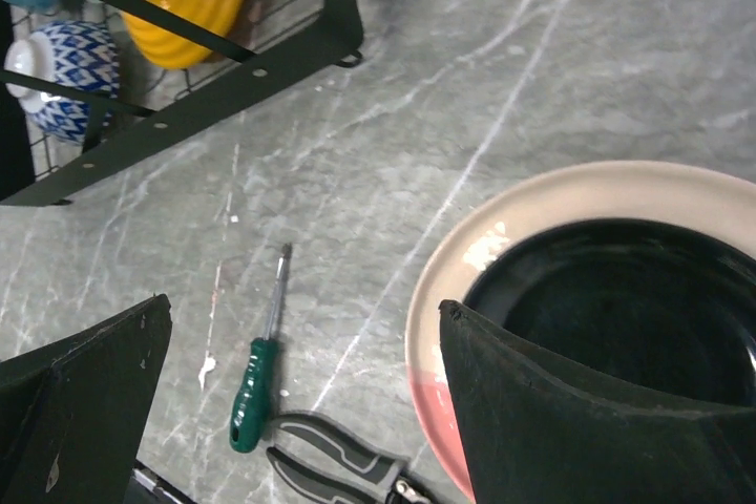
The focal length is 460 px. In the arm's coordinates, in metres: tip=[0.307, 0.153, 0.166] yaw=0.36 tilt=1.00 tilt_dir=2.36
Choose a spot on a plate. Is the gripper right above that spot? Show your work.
Plate: at (686, 196)
Going straight down, the gripper lands at: (443, 282)
Gap right in the image ~ 0.115 m
Gap up in the image ~ 0.044 m
Image right, in the arm's axes = (cos(yaw), sin(yaw)) = (cos(0.36), sin(0.36)) = (0.936, 0.352)
Image up, in the arm's axes = (-sin(yaw), cos(yaw)) = (-0.352, 0.936)
Move = gap right * image right + gap up * image up = 0.115 * (0.936, 0.352) + 0.044 * (-0.352, 0.936) = (0.092, 0.082) m
Goal = tip + move = (0.307, 0.153) + (0.092, 0.082) = (0.399, 0.235) m
Distance to move = sqrt(0.092**2 + 0.082**2) = 0.123 m
Lined up (within 0.02 m)? 0.123 >= 0.02, so no
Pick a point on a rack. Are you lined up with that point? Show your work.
Rack: at (172, 112)
Going straight down, the gripper lands at: (443, 282)
Gap right in the image ~ -0.173 m
Gap up in the image ~ 0.115 m
Image right, in the arm's axes = (cos(yaw), sin(yaw)) = (cos(0.36), sin(0.36)) = (0.936, 0.352)
Image up, in the arm's axes = (-sin(yaw), cos(yaw)) = (-0.352, 0.936)
Move = gap right * image right + gap up * image up = -0.173 * (0.936, 0.352) + 0.115 * (-0.352, 0.936) = (-0.202, 0.047) m
Goal = tip + move = (0.307, 0.153) + (-0.202, 0.047) = (0.105, 0.200) m
Distance to move = sqrt((-0.202)**2 + 0.047**2) = 0.207 m
Lined up (within 0.02 m)? 0.207 >= 0.02, so no
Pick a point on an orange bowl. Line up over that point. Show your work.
Orange bowl: at (170, 51)
Going straight down, the gripper lands at: (443, 282)
Gap right in the image ~ -0.197 m
Gap up in the image ~ 0.170 m
Image right, in the arm's axes = (cos(yaw), sin(yaw)) = (cos(0.36), sin(0.36)) = (0.936, 0.352)
Image up, in the arm's axes = (-sin(yaw), cos(yaw)) = (-0.352, 0.936)
Move = gap right * image right + gap up * image up = -0.197 * (0.936, 0.352) + 0.170 * (-0.352, 0.936) = (-0.244, 0.090) m
Goal = tip + move = (0.307, 0.153) + (-0.244, 0.090) = (0.063, 0.243) m
Distance to move = sqrt((-0.244)**2 + 0.090**2) = 0.260 m
Lined up already (within 0.02 m)? 0.260 >= 0.02, so no
